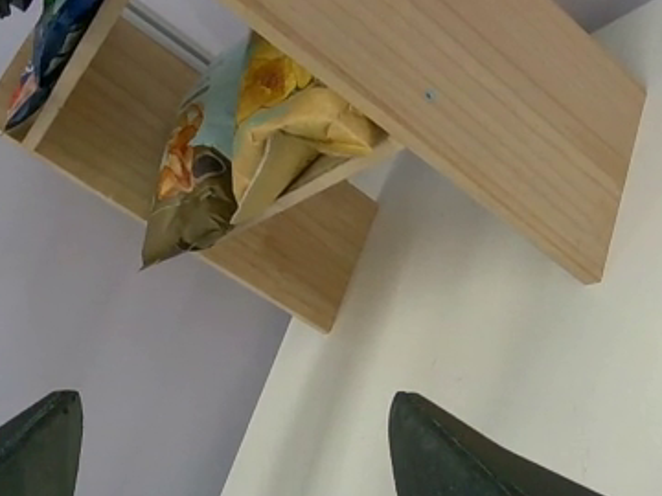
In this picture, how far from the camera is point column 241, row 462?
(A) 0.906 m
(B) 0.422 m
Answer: (A) 0.906 m
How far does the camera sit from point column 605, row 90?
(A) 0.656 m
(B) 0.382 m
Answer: (A) 0.656 m
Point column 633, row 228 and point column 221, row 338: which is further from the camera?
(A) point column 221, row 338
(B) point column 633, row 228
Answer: (A) point column 221, row 338
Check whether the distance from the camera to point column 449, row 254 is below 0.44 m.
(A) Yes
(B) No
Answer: (B) No
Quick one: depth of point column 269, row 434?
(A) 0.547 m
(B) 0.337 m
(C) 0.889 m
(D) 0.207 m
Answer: (C) 0.889 m
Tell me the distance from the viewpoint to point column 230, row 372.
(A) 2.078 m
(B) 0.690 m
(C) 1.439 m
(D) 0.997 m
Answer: (D) 0.997 m
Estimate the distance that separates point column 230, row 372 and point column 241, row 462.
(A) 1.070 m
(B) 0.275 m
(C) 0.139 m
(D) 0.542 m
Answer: (C) 0.139 m
